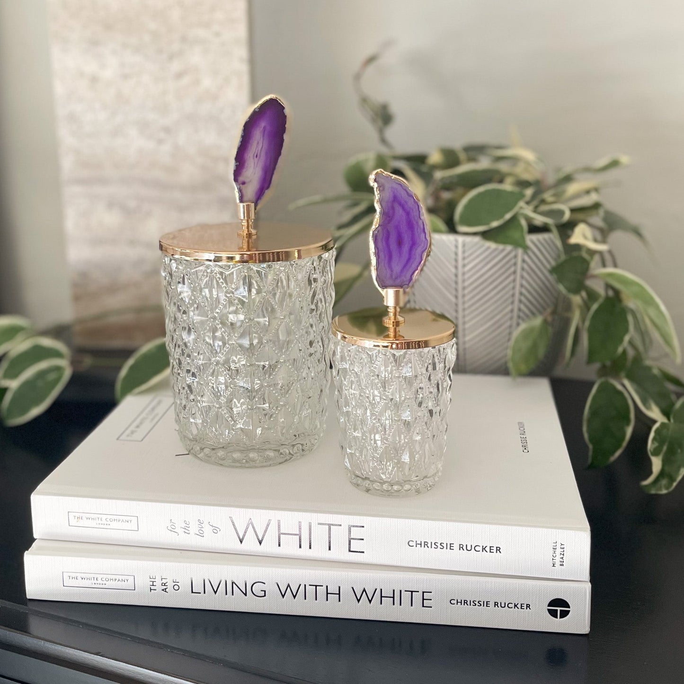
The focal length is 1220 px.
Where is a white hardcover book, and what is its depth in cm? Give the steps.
Pixel: (299, 589)
Edge pixels: (24, 564), (586, 609)
Span in pixels = √((586 - 24)² + (609 - 564)²) = 564 px
Real span ≈ 26.7 cm
Distance = focal length × real span / span in pixels = 1220 × 26.7 / 564 = 57.8 cm
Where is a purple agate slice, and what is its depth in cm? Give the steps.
Pixel: (397, 233)
Edge pixels: (393, 175), (403, 288)
Span in pixels = √((403 - 393)² + (288 - 175)²) = 113 px
Real span ≈ 5.3 cm
Distance = focal length × real span / span in pixels = 1220 × 5.3 / 113 = 57.2 cm
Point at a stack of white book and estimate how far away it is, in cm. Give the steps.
Pixel: (324, 523)
Edge pixels: (37, 523), (587, 523)
Span in pixels = 587 - 37 = 550 px
Real span ≈ 26.4 cm
Distance = focal length × real span / span in pixels = 1220 × 26.4 / 550 = 58.6 cm
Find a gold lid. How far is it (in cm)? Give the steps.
Pixel: (247, 243)
Edge pixels: (159, 244), (332, 241)
Span in pixels = √((332 - 159)² + (244 - 241)²) = 173 px
Real span ≈ 8.6 cm
Distance = focal length × real span / span in pixels = 1220 × 8.6 / 173 = 60.6 cm
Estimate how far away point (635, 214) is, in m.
0.898
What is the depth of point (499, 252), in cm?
75.0
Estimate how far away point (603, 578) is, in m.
0.609
